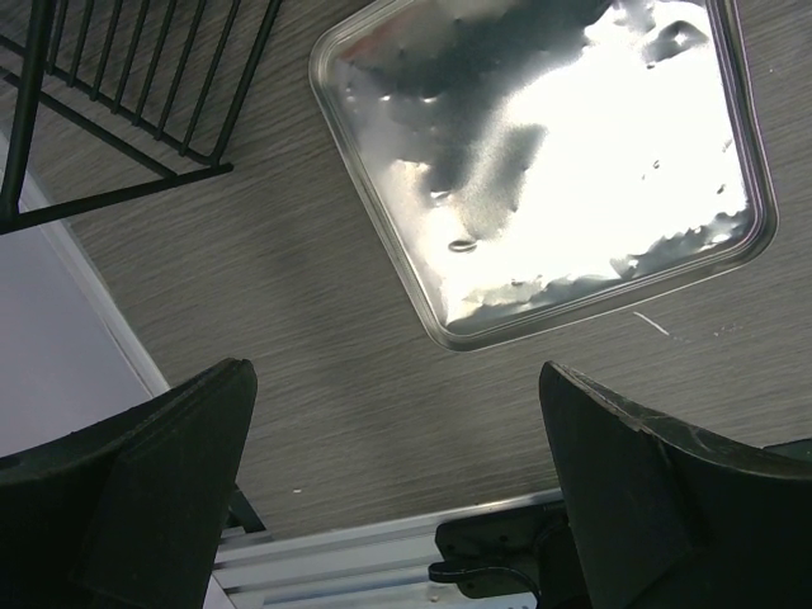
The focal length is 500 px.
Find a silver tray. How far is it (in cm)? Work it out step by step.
Location: (553, 157)
Edge pixels: (358, 189), (752, 102)
Size in pixels = √((752 - 358)² + (189 - 102)²) = 403 px
Real size ≈ 19.5 cm
Distance = focal length × real size / size in pixels = 500 × 19.5 / 403 = 24.2 cm
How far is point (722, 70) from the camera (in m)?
0.224
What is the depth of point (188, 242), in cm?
30.9
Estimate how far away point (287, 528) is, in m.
0.396
